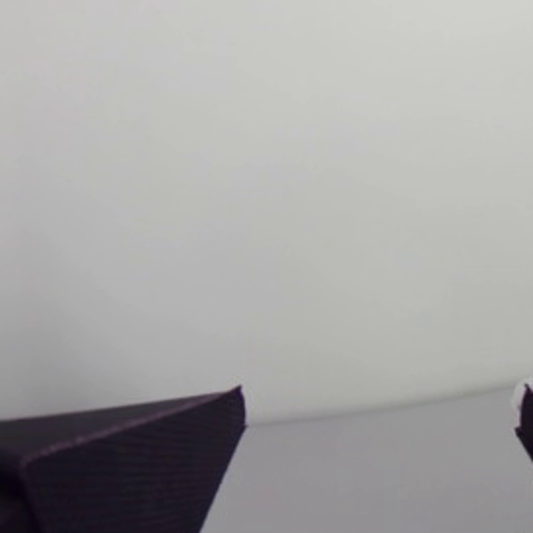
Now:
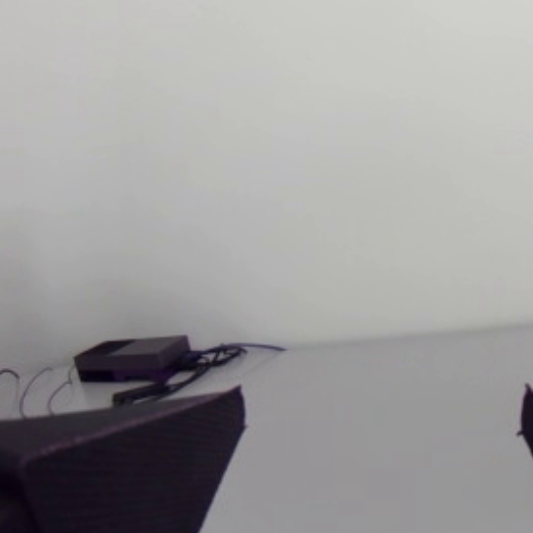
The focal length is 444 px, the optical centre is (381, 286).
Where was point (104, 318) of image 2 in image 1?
[16, 393]
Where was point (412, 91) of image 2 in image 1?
[315, 156]
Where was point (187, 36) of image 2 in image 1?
[81, 92]
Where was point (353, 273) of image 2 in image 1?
[258, 354]
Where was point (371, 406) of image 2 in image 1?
[281, 514]
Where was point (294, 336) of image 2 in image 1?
hidden
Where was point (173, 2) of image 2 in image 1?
[68, 53]
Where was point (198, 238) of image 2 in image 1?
[99, 316]
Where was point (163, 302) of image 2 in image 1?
[70, 381]
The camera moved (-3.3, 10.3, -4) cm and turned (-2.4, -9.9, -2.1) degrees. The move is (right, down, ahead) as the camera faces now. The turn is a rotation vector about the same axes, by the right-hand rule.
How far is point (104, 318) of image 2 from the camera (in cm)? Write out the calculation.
Match in image 1: (16, 393)
Lens distortion: too large to triangulate
Depth by eye ~ 89.1 cm
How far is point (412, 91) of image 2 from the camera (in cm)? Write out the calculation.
Match in image 1: (315, 156)
Lens distortion: too large to triangulate
Depth by eye ~ 72.0 cm
